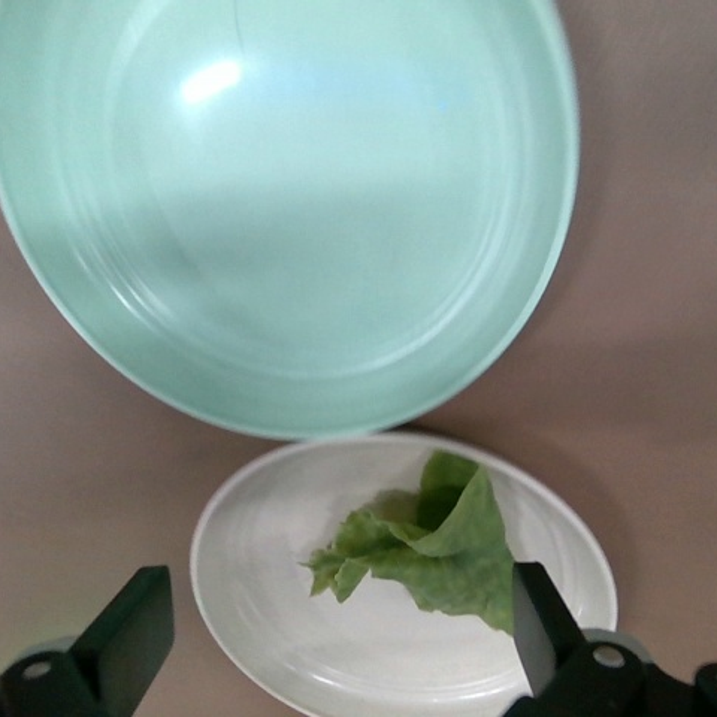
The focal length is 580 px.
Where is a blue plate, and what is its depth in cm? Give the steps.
Location: (295, 209)
Edges: (8, 219), (568, 219)
Span in pixels = 568 - 8 = 560 px
Real span ≈ 19.0 cm
Distance from the camera = focal length × real span / span in pixels = 580 × 19.0 / 560 = 19.7 cm
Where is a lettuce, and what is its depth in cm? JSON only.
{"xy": [433, 541], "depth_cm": 24.1}
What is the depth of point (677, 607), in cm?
27.1
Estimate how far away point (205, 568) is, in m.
0.277
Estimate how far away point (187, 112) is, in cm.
19.5
